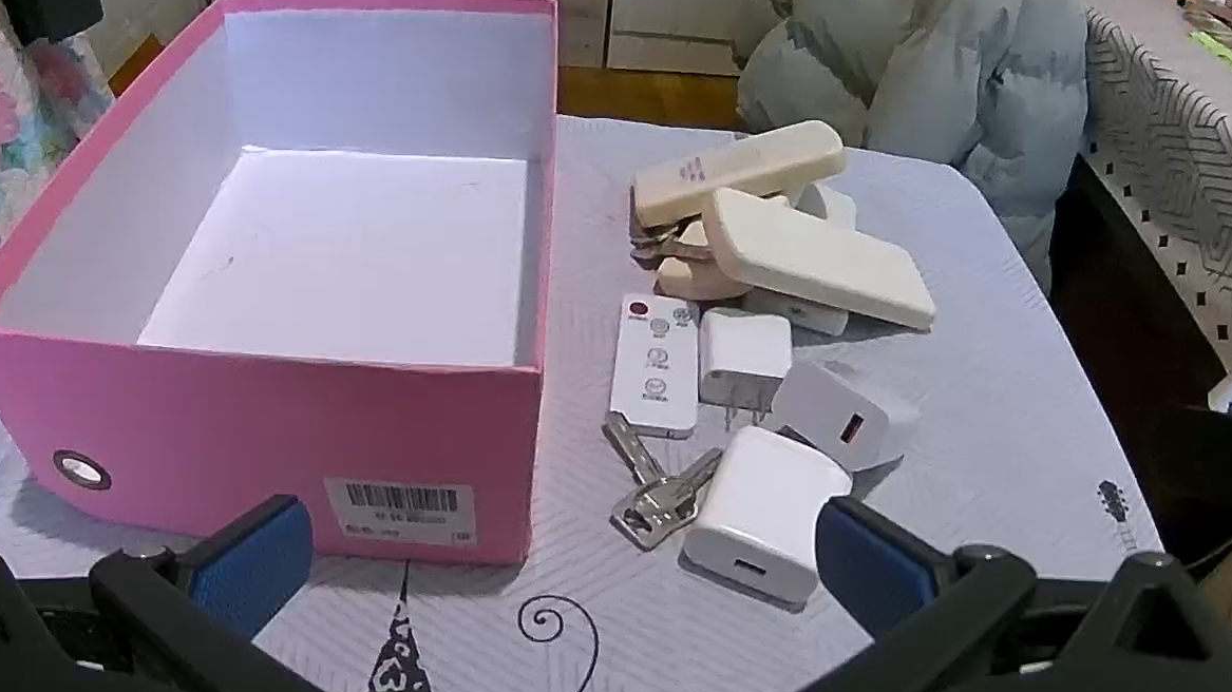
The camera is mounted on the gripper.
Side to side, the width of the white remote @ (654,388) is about 3.8cm.
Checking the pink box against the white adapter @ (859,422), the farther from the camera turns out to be the pink box.
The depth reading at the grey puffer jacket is 86.7cm.
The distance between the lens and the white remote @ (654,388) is 34.7cm.
